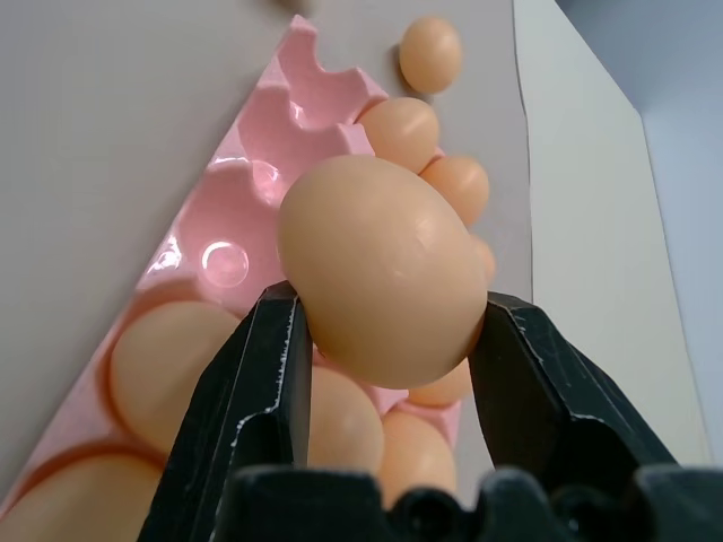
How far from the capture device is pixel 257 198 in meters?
0.161

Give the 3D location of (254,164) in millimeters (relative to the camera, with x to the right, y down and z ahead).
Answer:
(-42, -43, 182)

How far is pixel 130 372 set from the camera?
110mm

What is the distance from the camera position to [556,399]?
6.4cm

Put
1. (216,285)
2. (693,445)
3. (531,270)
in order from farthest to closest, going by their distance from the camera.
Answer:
(693,445) → (531,270) → (216,285)

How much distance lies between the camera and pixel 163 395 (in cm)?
10.7

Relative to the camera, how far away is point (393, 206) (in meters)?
0.086

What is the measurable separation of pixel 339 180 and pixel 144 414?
0.074 m

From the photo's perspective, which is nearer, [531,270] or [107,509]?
[107,509]

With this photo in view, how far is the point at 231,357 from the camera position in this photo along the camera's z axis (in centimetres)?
7.3

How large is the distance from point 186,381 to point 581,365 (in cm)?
8.7

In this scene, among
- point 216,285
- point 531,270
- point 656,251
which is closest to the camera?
point 216,285

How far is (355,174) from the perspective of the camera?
9.1 centimetres

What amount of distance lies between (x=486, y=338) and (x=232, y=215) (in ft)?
0.340

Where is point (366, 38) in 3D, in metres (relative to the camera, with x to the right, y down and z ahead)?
(0.006, -0.145, 0.278)

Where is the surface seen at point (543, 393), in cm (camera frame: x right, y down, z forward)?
(2.7, 1.8, 6.5)

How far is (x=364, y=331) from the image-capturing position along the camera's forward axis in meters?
0.082

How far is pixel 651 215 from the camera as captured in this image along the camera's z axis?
61.8 centimetres

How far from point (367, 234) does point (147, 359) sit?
67 mm

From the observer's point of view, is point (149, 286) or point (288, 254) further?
point (149, 286)
